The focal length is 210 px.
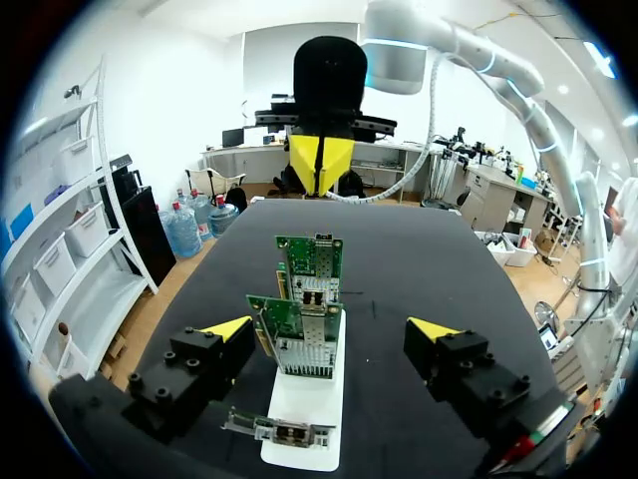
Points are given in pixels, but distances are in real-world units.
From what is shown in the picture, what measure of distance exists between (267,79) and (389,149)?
1.97 meters

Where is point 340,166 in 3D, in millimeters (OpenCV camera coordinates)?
(8, -53, 137)

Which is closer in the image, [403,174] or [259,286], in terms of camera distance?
[259,286]

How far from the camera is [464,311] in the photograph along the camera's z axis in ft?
0.96

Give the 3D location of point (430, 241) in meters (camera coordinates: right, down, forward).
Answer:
(0.246, -0.005, 0.467)

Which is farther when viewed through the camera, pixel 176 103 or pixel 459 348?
pixel 176 103

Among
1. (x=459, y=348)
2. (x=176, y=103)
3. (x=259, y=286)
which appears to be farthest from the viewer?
(x=176, y=103)

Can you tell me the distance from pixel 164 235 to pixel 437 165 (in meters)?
2.94

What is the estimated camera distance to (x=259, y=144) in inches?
87.51

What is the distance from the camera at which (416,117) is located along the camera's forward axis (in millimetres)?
2256

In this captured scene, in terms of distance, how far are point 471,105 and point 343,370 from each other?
132.29 inches

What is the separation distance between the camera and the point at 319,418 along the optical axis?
16.7 centimetres

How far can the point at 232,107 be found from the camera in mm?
2392

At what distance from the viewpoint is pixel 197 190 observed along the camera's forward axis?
180.4cm

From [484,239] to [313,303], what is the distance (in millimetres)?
2045

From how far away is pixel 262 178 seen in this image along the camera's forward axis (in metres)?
2.96

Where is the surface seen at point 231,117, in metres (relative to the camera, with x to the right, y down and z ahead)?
(-1.454, -1.899, 2.484)

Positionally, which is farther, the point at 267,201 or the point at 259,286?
the point at 267,201

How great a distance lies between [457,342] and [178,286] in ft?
5.59

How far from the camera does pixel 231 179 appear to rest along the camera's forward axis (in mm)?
1848

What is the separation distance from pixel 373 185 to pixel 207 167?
7.472 ft

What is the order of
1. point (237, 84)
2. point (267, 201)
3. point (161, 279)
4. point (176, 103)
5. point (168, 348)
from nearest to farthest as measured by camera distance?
point (168, 348) < point (267, 201) < point (161, 279) < point (176, 103) < point (237, 84)

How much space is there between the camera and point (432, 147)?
6.948 feet
